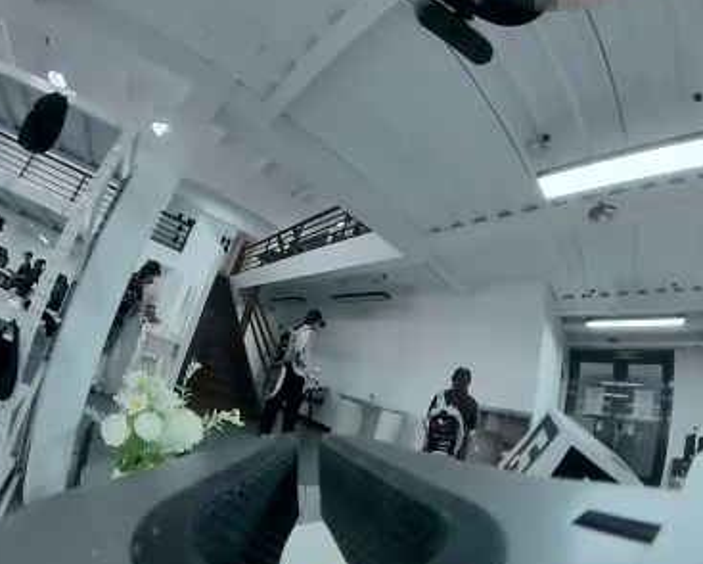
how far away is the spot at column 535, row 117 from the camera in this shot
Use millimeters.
1580
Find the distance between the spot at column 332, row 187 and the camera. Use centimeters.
227.0
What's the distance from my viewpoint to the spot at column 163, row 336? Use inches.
115.3
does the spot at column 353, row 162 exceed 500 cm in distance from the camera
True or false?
False
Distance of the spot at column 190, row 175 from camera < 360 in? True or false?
True
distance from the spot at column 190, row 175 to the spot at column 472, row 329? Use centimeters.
535.0
